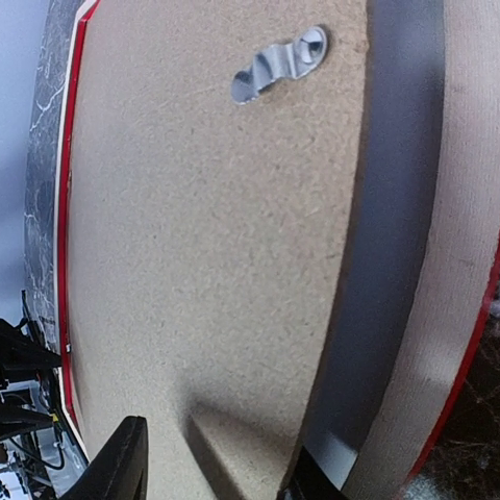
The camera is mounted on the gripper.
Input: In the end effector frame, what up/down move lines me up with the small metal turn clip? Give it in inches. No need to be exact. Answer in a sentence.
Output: Nudge it 4 inches up.
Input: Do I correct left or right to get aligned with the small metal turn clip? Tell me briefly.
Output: Confirmed: right.
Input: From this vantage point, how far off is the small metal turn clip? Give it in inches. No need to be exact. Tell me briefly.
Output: Close to 4 inches.
